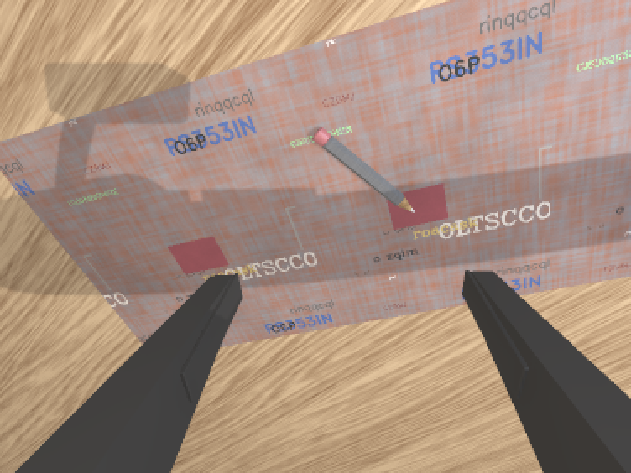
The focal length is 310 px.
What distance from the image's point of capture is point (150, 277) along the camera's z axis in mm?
298

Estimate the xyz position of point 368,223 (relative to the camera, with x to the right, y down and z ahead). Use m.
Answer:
(0.045, -0.012, 0.240)

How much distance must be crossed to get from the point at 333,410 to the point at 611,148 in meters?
0.368

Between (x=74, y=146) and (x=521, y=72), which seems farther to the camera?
(x=74, y=146)

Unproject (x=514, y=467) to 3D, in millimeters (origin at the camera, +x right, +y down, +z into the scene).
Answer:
(264, 296, 408)

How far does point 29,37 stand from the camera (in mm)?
200

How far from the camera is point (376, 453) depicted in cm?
42.2

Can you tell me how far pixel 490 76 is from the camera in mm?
171

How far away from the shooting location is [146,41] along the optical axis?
0.190 m

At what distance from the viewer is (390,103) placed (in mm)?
189

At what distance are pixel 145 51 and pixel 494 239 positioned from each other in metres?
0.277

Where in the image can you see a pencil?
[361, 168]

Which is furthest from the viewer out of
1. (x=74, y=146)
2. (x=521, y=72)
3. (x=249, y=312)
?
(x=249, y=312)

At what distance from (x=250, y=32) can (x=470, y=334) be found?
1.007 ft

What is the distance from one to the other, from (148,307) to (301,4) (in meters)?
0.289

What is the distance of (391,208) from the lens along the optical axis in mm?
230

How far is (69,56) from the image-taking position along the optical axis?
0.202m

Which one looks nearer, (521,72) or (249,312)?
(521,72)
